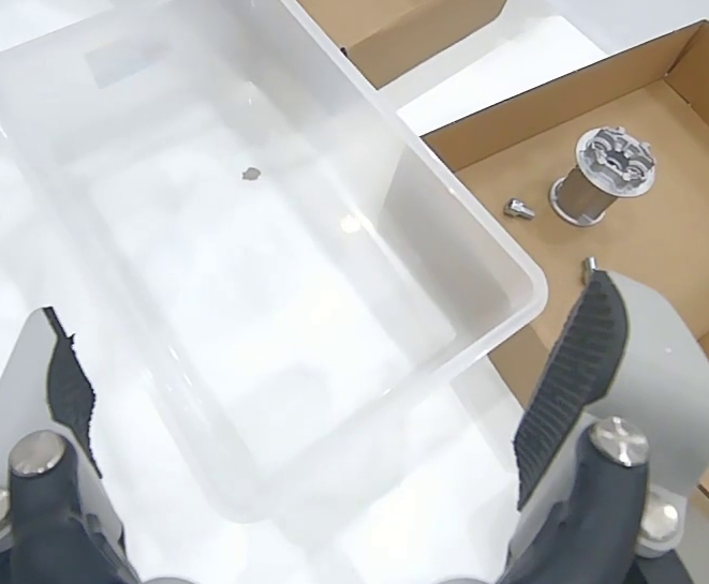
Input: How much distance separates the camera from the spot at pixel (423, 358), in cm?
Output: 35.0 centimeters.
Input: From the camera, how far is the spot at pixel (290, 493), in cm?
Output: 30.8 centimeters.
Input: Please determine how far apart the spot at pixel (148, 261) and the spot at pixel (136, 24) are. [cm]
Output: 15.8 centimeters.
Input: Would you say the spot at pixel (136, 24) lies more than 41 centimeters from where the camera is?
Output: No.
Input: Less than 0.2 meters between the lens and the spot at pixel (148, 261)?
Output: No.
